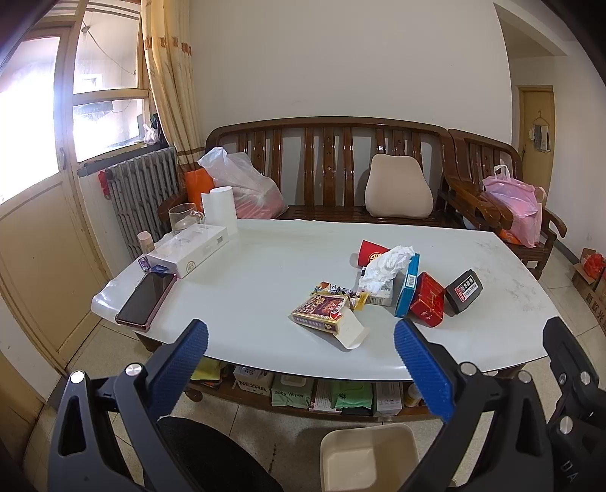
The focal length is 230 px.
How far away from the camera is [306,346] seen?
307 millimetres

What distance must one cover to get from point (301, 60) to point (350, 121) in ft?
1.787

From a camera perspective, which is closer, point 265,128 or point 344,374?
point 344,374

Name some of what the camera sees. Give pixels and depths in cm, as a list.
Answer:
- blue box [408,290]: 30.8 cm
- crumpled tissue [384,265]: 37.3 cm
- wooden bench [326,159]: 135.1 cm
- red box [428,299]: 31.1 cm
- black box [464,290]: 32.0 cm
- white table [265,273]: 46.7 cm

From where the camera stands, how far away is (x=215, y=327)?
1.118ft

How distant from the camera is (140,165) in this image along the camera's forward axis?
0.949 m

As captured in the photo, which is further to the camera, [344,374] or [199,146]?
[199,146]

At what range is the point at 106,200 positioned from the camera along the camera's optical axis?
88.2 cm

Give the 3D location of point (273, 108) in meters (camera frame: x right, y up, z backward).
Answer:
(-0.178, 0.985, -1.324)

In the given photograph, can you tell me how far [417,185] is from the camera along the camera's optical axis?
1174 mm

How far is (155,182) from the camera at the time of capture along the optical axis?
1087mm

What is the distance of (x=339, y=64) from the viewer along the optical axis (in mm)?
1104

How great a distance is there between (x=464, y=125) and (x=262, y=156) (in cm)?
145.4

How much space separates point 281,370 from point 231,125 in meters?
1.604

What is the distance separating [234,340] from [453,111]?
5.857 feet

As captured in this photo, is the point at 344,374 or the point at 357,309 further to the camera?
the point at 357,309

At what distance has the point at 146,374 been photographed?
0.062m

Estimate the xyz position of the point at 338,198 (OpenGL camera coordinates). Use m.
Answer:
(0.240, 0.361, -1.423)
